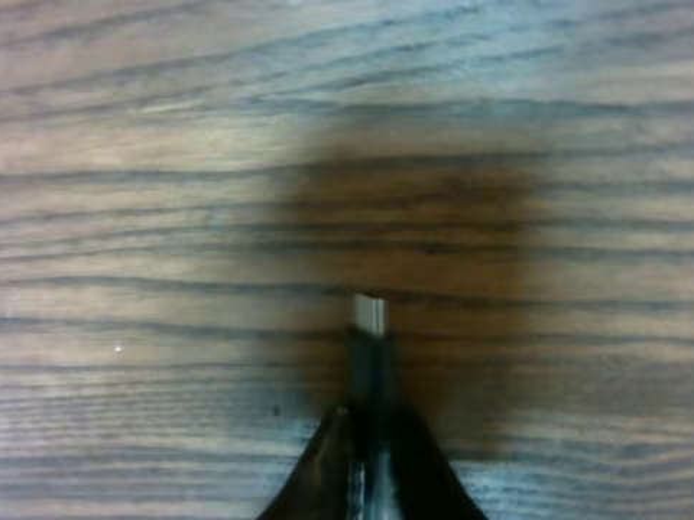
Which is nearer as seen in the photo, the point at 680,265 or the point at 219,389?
the point at 680,265

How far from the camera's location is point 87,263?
10.1 centimetres

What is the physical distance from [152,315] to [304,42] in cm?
6.2

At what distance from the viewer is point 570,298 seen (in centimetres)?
8.5

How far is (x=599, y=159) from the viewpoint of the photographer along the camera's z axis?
80 mm

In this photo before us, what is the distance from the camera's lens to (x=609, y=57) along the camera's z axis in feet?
0.250

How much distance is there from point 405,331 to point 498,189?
32 mm

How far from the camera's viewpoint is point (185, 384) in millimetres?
103

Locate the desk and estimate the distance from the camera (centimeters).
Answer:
[652, 145], 7.8 centimeters

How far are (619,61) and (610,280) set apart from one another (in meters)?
0.039

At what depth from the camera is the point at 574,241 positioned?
0.083m

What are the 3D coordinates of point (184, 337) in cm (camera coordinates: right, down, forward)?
(-3.4, 1.6, 10.1)

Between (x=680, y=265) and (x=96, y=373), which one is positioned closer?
(x=680, y=265)

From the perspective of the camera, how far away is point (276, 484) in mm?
104

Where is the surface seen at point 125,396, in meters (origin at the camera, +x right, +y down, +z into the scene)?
(-0.048, 0.030, 0.106)

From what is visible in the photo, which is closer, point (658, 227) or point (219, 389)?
point (658, 227)

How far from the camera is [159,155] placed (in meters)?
0.093

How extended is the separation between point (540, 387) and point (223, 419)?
0.218 feet
